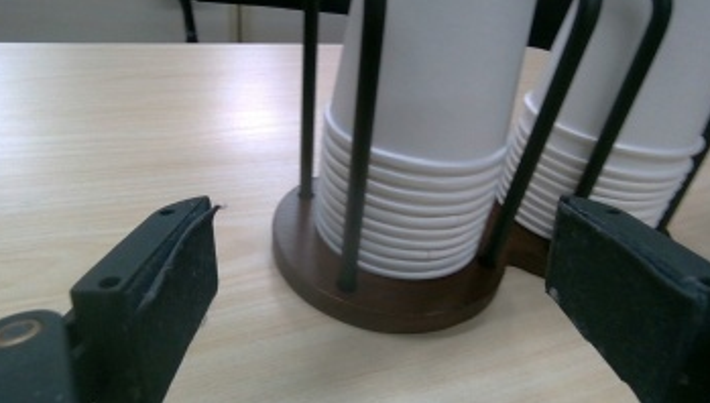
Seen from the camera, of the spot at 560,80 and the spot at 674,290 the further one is the spot at 560,80.
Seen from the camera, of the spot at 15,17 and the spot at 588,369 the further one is the spot at 15,17.
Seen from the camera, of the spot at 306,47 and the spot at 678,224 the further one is the spot at 678,224.
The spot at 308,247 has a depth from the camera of 189 millimetres.
